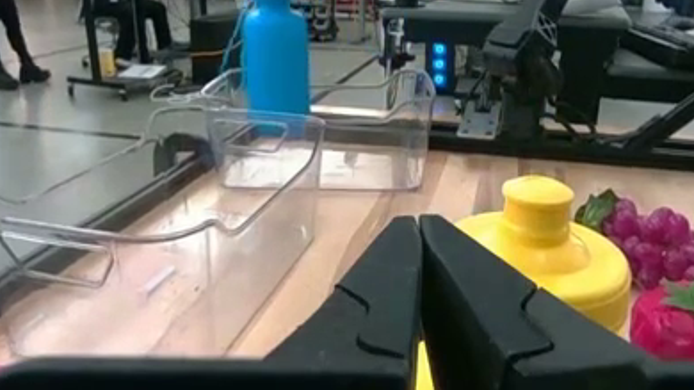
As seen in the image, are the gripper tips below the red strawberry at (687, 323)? No.
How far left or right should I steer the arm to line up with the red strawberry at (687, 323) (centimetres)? Just about 16.6 centimeters right.
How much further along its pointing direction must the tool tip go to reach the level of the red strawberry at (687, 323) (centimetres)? Approx. 16.5 centimeters.
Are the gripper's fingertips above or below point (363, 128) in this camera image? The gripper's fingertips appear below point (363, 128) in the camera image.
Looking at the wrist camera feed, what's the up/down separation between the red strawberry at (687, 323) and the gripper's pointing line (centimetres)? Target offset 14.9 centimeters down.
